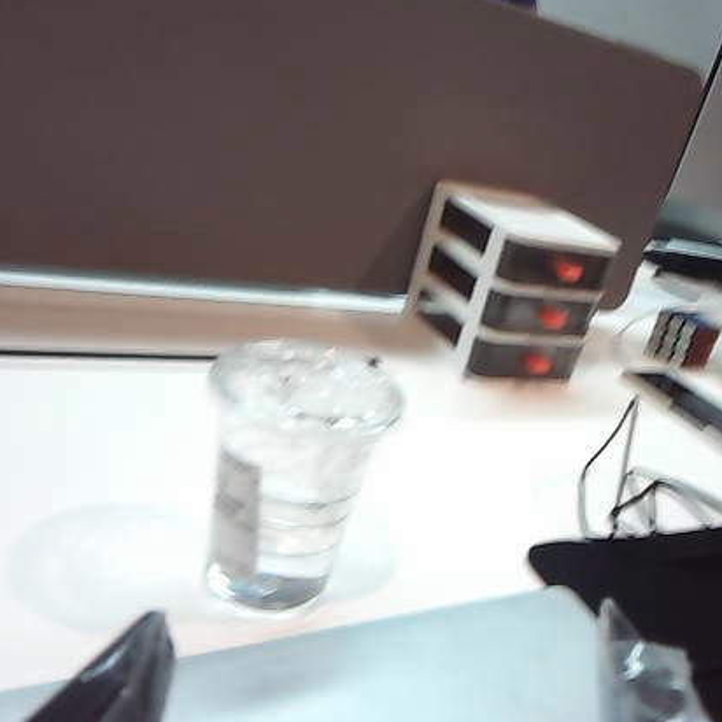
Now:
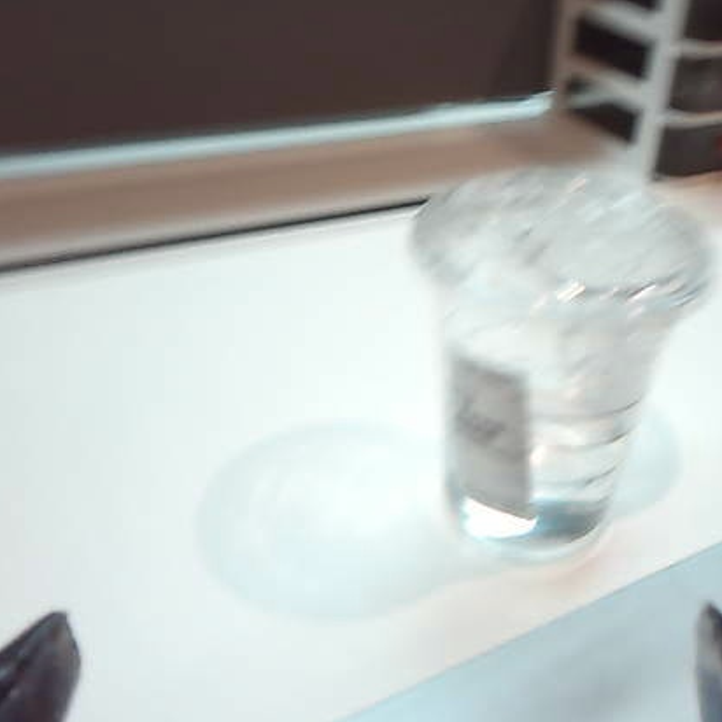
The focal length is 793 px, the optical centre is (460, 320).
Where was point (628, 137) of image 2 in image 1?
[455, 341]
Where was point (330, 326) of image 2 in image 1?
[163, 437]
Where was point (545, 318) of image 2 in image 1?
[281, 431]
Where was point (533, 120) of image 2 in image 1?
[392, 315]
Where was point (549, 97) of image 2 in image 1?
[405, 300]
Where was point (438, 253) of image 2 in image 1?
[227, 382]
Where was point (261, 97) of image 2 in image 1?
[166, 256]
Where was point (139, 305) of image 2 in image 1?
[14, 395]
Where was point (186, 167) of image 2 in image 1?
[88, 298]
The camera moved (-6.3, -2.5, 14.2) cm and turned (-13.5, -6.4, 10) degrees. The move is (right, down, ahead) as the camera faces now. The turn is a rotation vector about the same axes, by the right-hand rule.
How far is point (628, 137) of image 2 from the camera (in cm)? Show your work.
In image 1: (455, 341)
Lens distortion: small
Without the rotation = (455, 341) rotated by (13.5, 6.4, -10) degrees = (532, 145)
Disparity in x = 532 - 628 = -96 px
Pixels from centre = 532 - 460 = 72 px
Depth = (focal length * move right - pixels from centre * move ahead) / disparity = (793 * (-6.3) - 72 * 14.2) / (-96) = (-4995.9 - 1022.4) / (-96) = -6018.3 / (-96) = 62.7 cm
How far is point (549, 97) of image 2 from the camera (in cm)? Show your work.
In image 1: (405, 300)
Lens distortion: small
Without the rotation = (405, 300) rotated by (13.5, 6.4, -10) degrees = (474, 112)
Disparity in x = 474 - 549 = -75 px
Pixels from centre = 474 - 460 = 14 px
Depth = (focal length * move right - pixels from centre * move ahead) / disparity = (793 * (-6.3) - 14 * 14.2) / (-75) = (-4995.9 - 198.8) / (-75) = -5194.7 / (-75) = 69.3 cm
